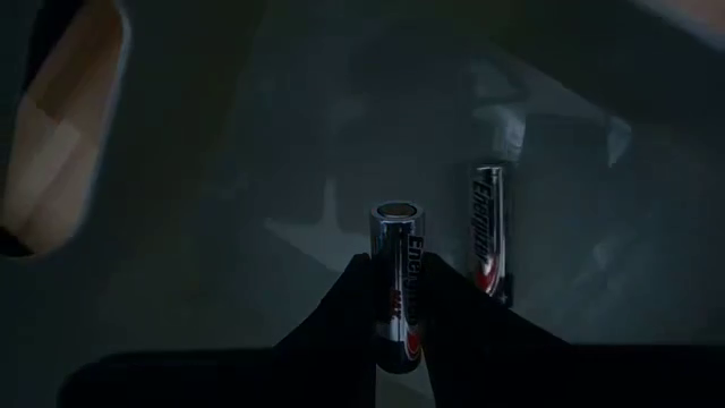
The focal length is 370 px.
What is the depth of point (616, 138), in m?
0.116
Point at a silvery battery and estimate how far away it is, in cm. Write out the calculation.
Pixel: (487, 265)
Endpoints: (470, 235), (507, 234)
Size in pixels = √((507 − 470)² + (235 − 234)²) = 37 px
True size ≈ 1.2 cm
Depth = focal length × true size / size in pixels = 370 × 1.2 / 37 = 12.0 cm
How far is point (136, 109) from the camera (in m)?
0.132
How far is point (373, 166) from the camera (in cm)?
12.8
